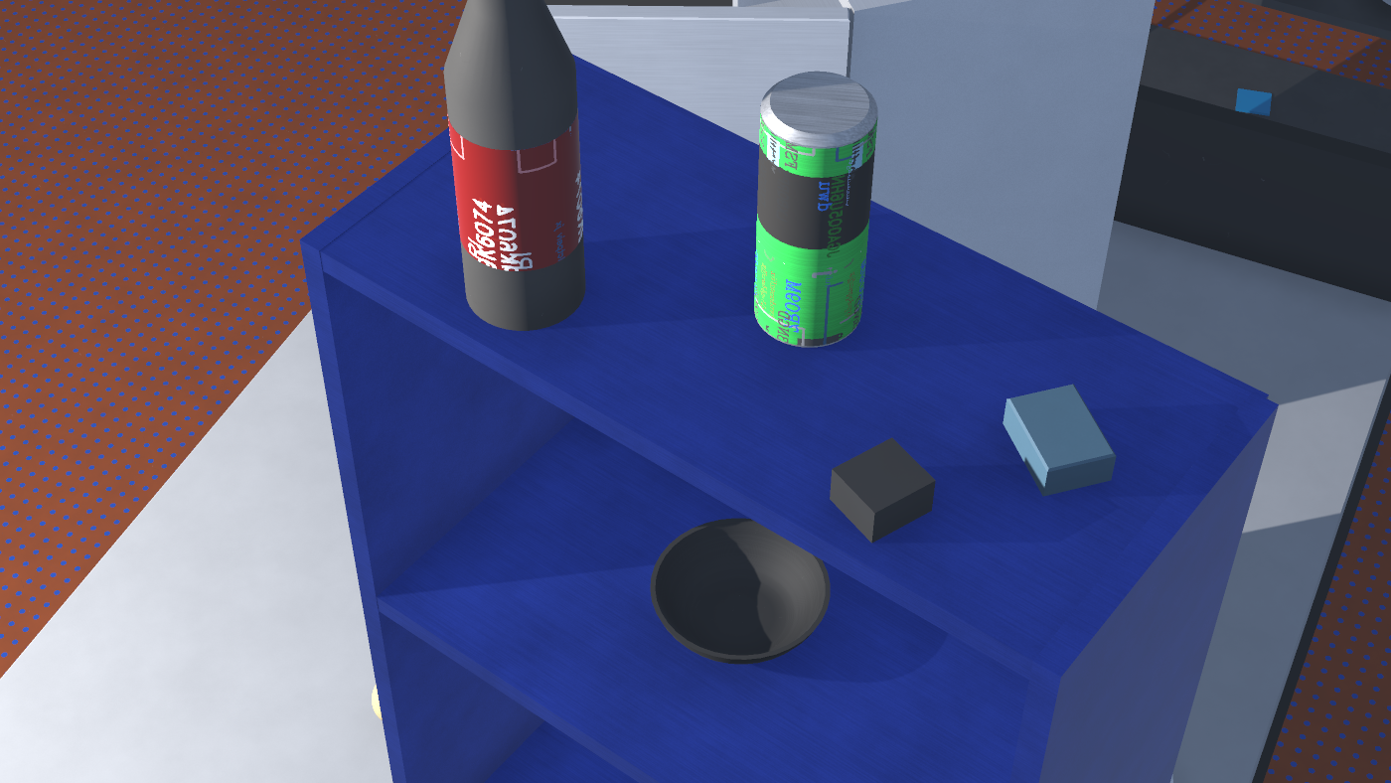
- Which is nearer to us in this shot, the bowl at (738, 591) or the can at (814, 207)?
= can
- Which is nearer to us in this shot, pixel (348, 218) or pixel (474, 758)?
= pixel (348, 218)
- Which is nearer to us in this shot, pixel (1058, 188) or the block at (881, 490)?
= block at (881, 490)
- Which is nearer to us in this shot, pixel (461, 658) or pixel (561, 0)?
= pixel (461, 658)
